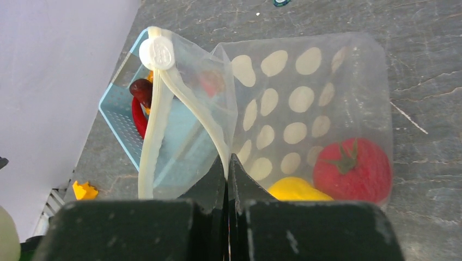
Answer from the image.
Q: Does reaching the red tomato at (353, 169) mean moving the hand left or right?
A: Looks like right.
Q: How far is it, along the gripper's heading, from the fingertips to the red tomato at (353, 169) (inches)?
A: Estimated 2.7 in.
